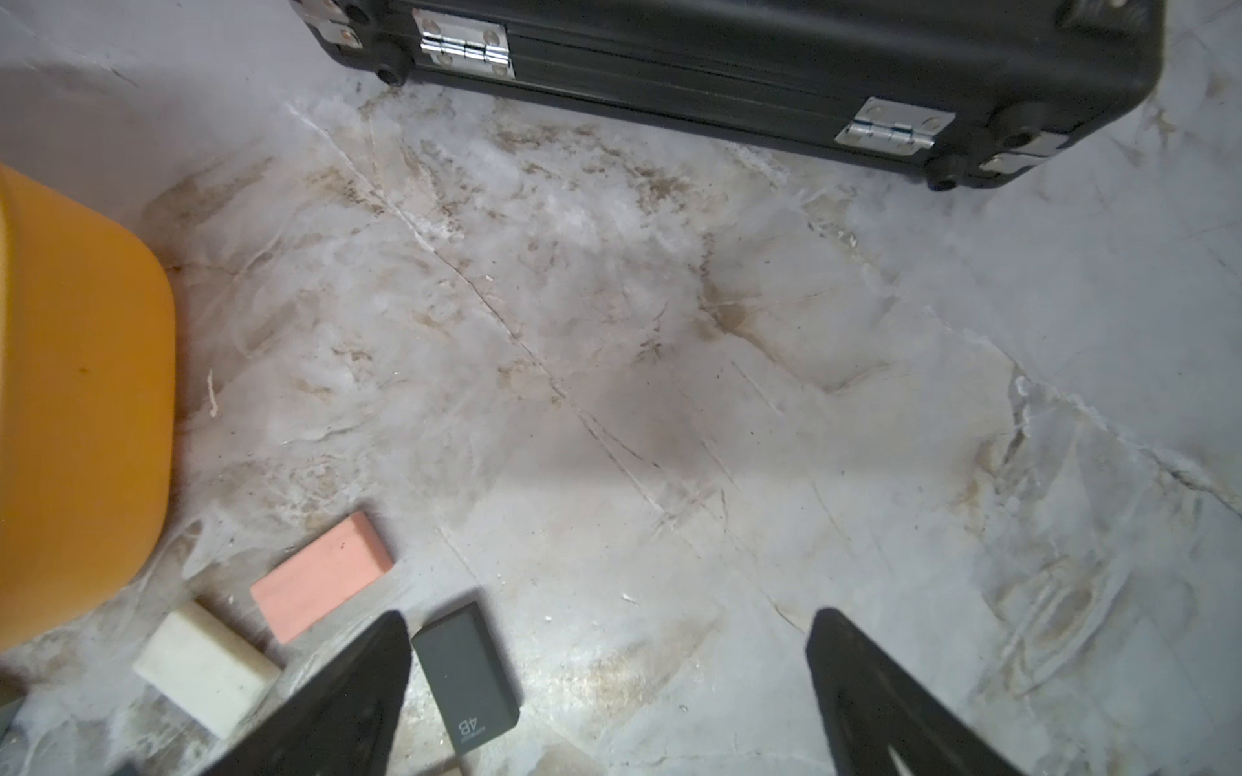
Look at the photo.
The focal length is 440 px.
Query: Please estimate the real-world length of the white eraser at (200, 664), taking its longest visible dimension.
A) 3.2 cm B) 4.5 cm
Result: B
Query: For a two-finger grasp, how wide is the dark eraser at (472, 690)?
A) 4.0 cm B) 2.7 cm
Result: B
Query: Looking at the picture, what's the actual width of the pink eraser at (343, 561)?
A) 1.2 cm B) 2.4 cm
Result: B
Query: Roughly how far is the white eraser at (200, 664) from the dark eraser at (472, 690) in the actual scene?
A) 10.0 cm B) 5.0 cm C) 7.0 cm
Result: A
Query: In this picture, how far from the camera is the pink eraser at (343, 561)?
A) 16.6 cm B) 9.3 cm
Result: A
